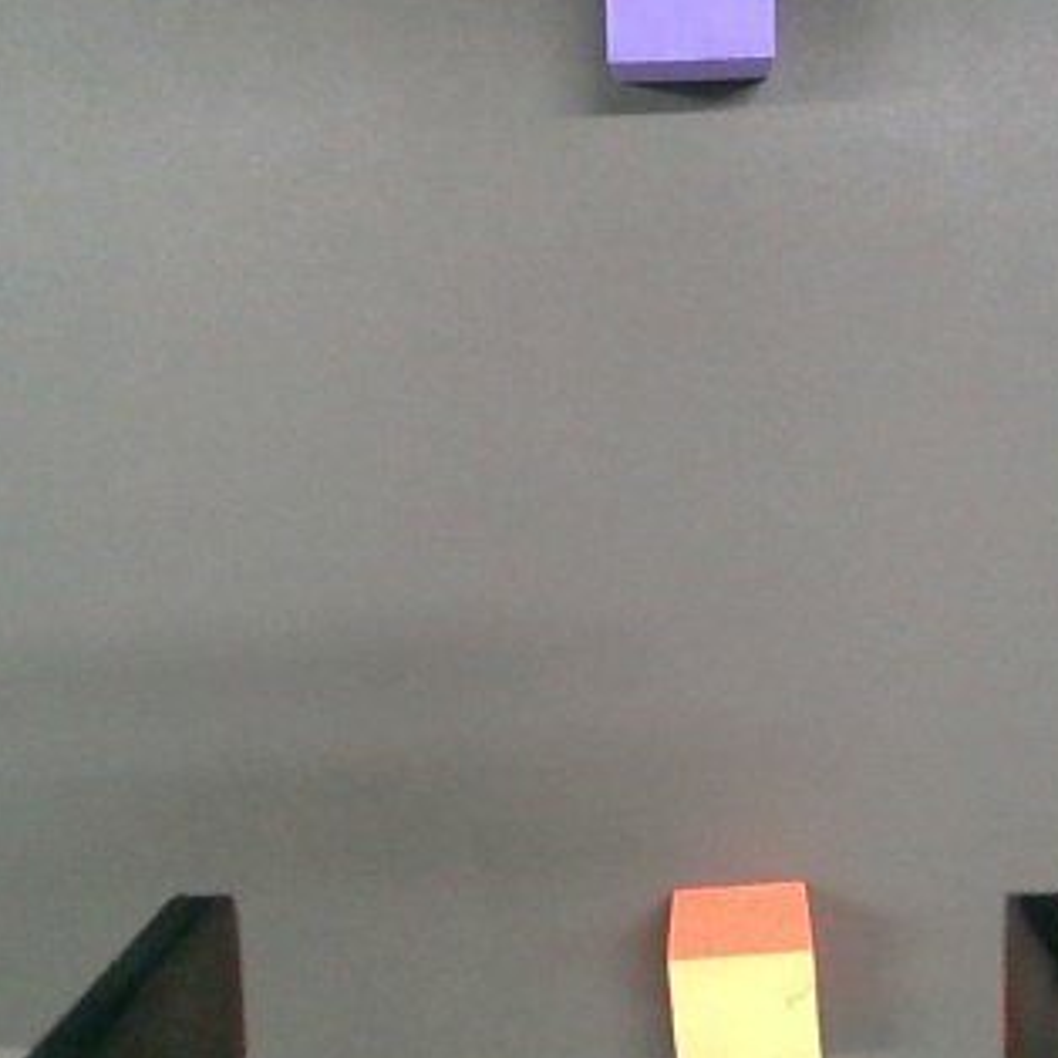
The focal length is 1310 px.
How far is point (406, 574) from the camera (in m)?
0.569
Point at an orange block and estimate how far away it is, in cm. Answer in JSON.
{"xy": [736, 938], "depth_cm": 54.4}
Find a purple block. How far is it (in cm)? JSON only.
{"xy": [692, 1], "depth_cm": 47.5}
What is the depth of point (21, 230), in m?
0.548
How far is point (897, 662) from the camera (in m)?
0.569
